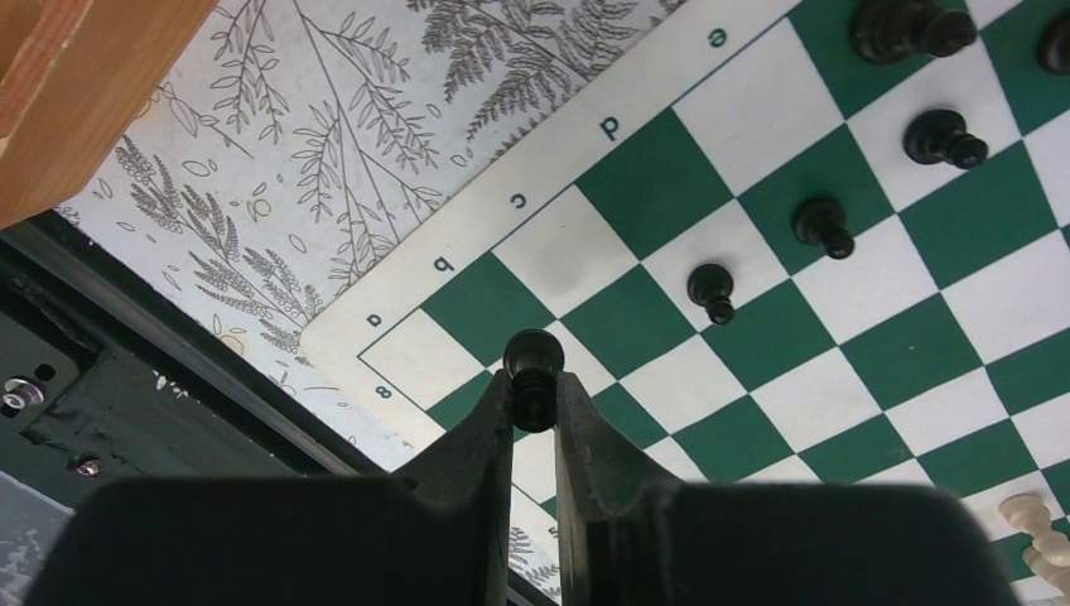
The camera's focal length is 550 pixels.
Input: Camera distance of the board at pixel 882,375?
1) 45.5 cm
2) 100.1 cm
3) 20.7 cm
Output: 3
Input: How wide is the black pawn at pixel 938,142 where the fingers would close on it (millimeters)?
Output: 21 mm.
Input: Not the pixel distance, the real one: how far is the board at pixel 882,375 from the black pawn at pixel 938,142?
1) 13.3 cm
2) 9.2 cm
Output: 2
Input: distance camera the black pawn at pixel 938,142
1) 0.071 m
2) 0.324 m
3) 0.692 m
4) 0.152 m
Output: 4
